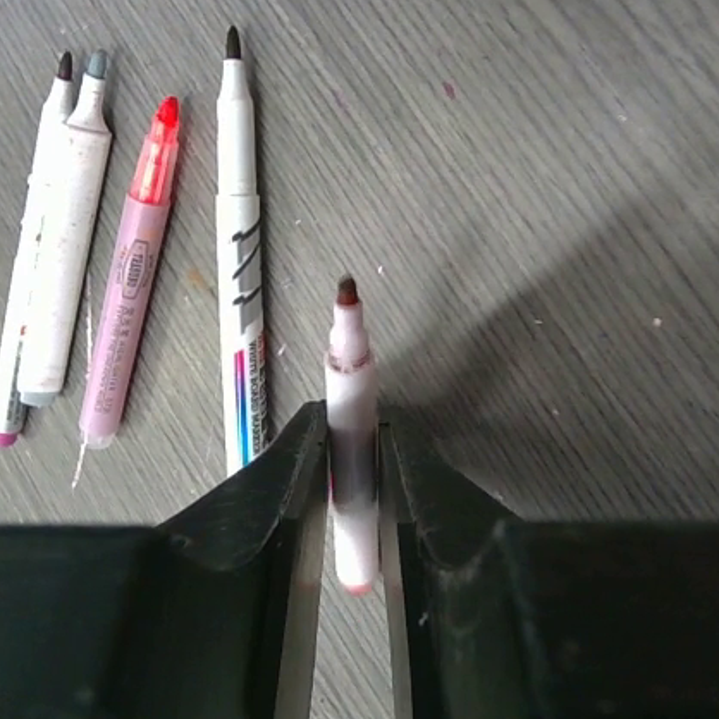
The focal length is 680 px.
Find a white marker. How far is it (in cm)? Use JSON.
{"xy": [83, 162], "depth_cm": 17.8}
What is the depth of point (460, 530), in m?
0.079
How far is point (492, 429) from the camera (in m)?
0.139
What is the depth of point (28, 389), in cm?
21.0
